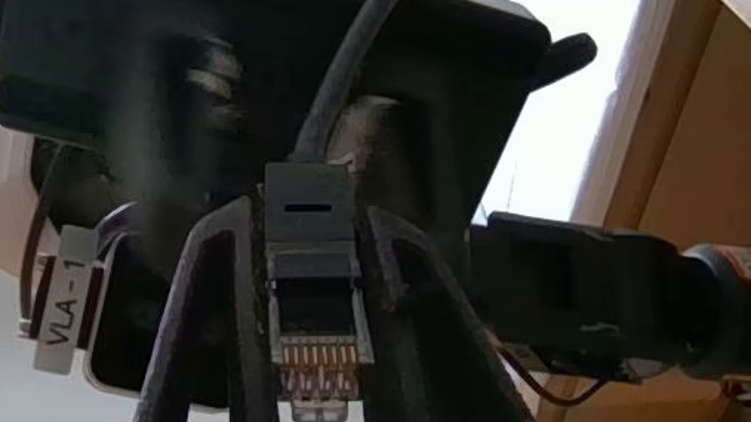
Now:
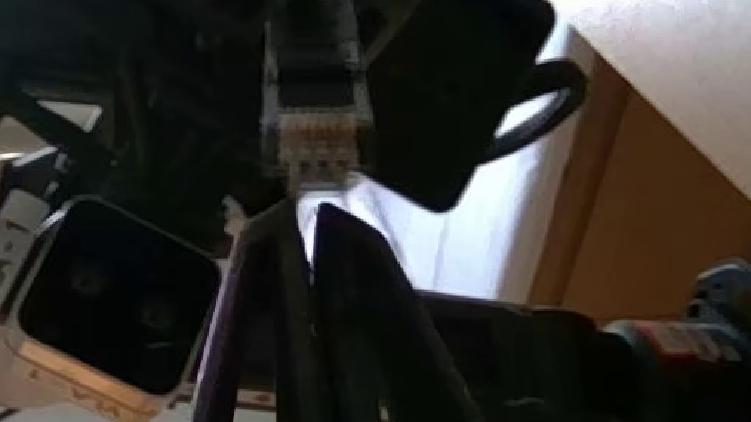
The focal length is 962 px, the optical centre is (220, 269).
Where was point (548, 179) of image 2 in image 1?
[629, 103]
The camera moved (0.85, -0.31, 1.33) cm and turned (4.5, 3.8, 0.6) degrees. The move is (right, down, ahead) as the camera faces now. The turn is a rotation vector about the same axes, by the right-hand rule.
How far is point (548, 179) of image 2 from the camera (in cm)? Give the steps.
Same point in image 1: (629, 103)
Lens distortion: small
Corrected for the turn = (629, 103) rotated by (-4.5, -3.8, -0.6) degrees = (551, 179)
Parallax in x = 551 - 548 = 3 px, too small to triangulate
Estimated depth ≈ 130.7 cm
